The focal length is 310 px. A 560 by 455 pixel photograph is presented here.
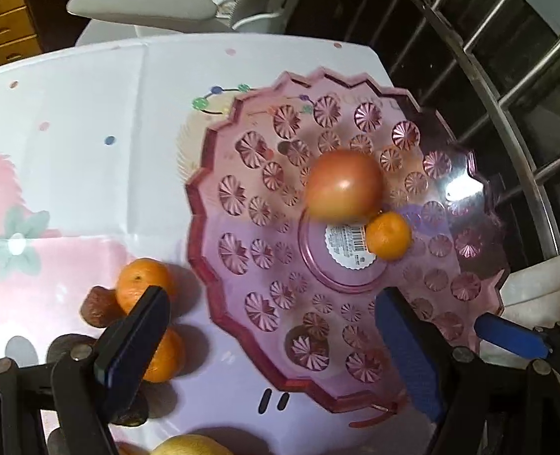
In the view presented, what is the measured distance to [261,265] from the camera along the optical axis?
0.713ft

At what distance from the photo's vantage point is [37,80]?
253mm

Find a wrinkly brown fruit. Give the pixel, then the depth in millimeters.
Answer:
(100, 306), 184 millimeters

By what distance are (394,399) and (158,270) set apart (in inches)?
7.06

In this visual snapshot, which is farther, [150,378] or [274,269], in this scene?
[274,269]

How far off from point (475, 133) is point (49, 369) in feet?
1.710

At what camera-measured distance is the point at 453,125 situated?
0.427 m

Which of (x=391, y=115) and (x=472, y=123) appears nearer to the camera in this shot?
(x=391, y=115)

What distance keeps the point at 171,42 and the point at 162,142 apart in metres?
0.156

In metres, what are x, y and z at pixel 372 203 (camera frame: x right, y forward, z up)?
(0.074, 0.238, 0.019)

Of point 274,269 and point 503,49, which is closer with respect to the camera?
point 274,269

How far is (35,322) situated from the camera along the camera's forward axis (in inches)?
7.33

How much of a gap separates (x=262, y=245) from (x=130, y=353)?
0.504 feet

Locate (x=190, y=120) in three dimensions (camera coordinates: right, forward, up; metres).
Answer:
(-0.088, 0.278, 0.104)

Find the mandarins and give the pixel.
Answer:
(144, 278)

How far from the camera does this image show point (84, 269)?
21.2cm

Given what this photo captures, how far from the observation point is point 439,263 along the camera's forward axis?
0.854ft

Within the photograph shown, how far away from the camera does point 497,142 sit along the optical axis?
0.345 meters

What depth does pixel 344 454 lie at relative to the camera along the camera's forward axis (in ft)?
0.677
